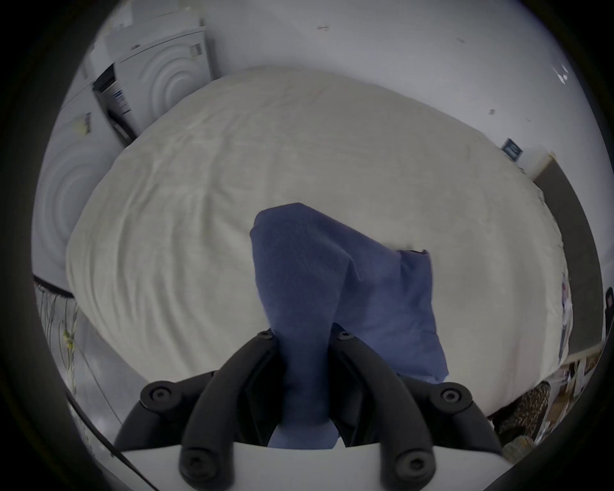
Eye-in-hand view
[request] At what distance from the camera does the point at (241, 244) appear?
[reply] 225 millimeters or so.
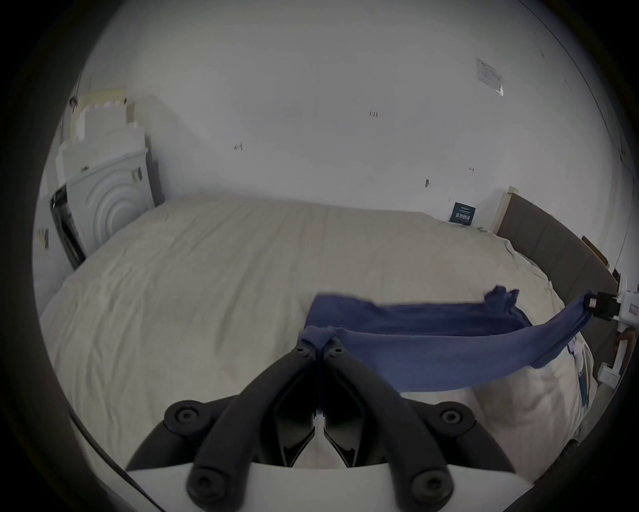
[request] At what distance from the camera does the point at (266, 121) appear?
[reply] 728 millimeters or so.
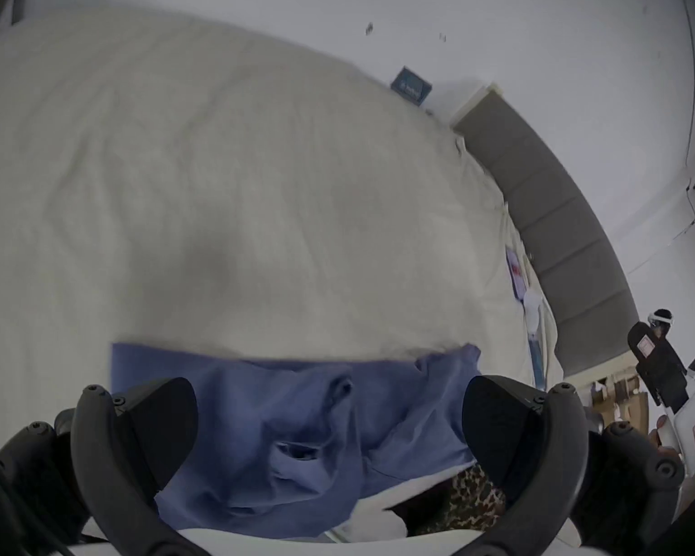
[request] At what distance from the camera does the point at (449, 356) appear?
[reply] 309 millimeters or so.
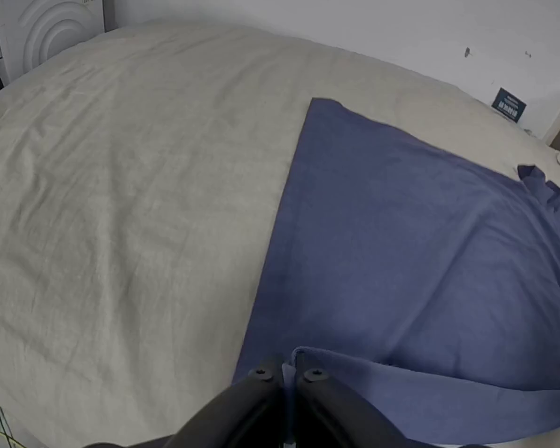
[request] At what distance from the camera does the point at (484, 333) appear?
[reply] 201 millimeters or so.
